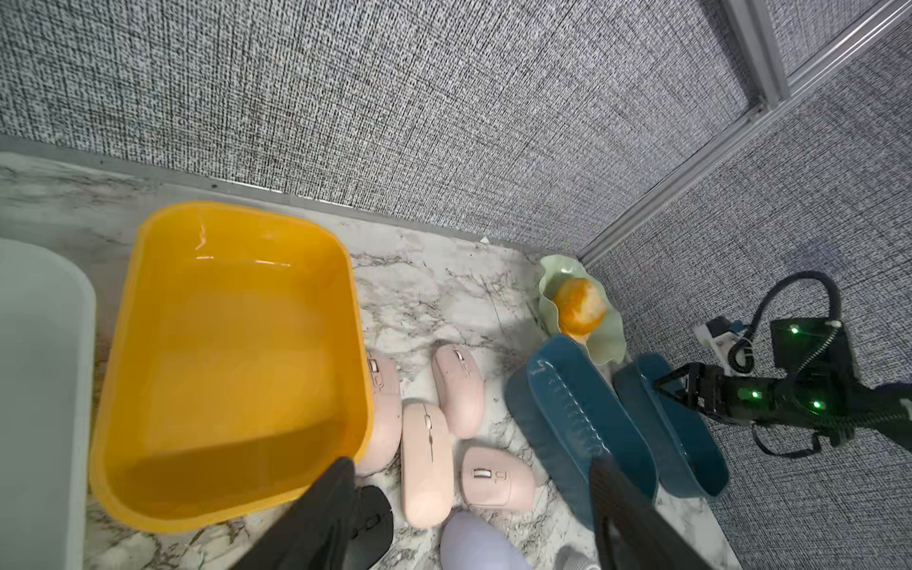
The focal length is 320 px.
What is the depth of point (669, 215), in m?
0.72
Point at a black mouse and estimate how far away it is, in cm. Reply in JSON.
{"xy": [372, 519], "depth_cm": 27.1}
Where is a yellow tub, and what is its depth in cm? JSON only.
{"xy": [239, 402], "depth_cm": 27.3}
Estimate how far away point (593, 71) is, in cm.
45.2
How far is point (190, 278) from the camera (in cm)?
29.7
